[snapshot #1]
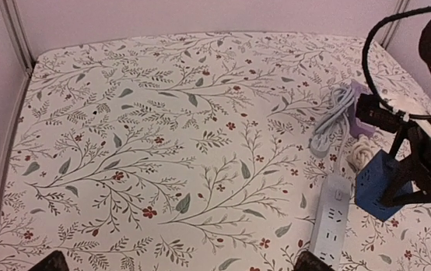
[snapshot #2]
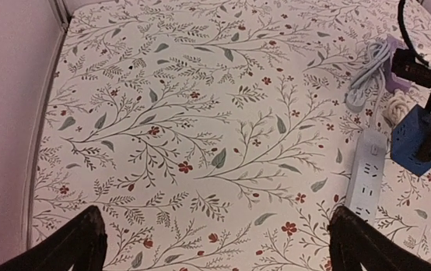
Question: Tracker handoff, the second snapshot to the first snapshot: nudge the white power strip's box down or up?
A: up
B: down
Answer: B

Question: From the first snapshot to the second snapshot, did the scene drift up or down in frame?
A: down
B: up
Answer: B

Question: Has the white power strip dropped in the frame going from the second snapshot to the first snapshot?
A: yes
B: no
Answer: A

